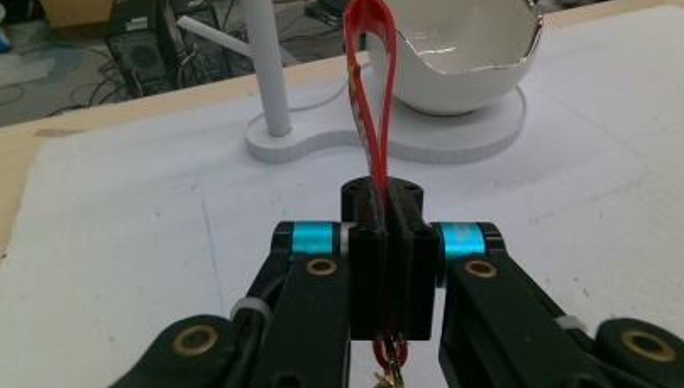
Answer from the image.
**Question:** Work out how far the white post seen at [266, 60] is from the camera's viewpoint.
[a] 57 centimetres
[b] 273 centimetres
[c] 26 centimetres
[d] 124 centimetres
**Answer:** [c]

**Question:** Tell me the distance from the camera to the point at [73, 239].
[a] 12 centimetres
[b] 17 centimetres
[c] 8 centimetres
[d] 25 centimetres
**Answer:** [d]

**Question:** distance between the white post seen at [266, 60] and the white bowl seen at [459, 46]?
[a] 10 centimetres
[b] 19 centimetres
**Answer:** [b]

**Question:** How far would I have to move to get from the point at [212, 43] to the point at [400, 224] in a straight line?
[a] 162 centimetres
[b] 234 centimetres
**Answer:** [a]

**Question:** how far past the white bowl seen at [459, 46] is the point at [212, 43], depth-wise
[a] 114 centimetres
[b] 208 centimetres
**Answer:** [a]

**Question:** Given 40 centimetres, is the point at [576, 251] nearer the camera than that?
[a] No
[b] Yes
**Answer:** [b]

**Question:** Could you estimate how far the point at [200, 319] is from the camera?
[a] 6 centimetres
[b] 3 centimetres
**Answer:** [a]

